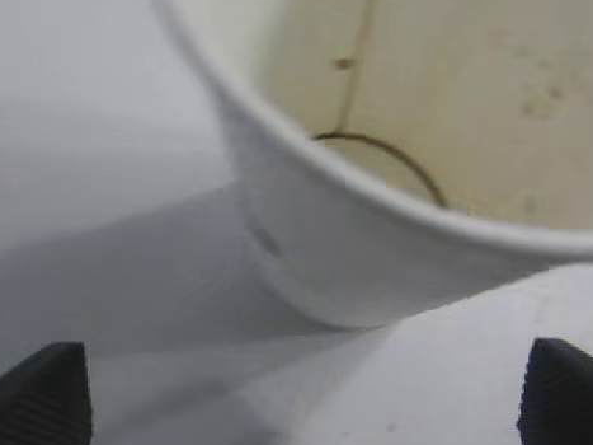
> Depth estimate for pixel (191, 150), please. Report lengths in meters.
about 0.235 m
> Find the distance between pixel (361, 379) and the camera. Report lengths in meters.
about 0.207 m
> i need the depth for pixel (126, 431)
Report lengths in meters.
about 0.194 m
